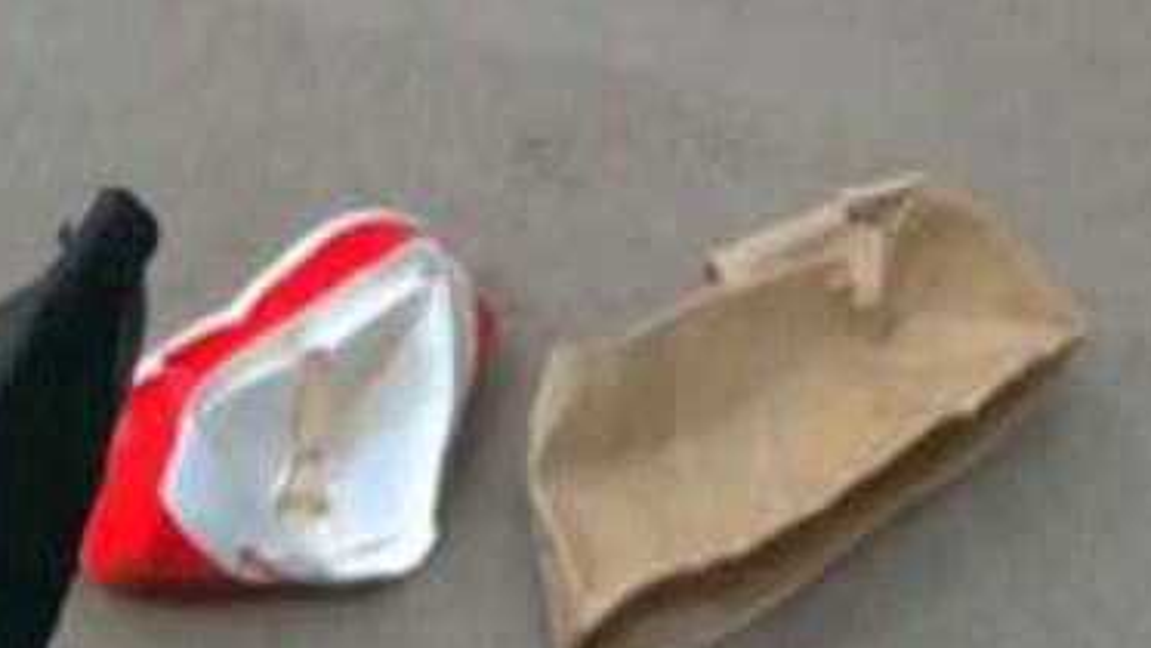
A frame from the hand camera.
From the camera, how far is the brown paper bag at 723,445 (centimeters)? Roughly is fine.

50 cm

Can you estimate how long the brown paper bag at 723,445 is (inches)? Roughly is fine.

8 in

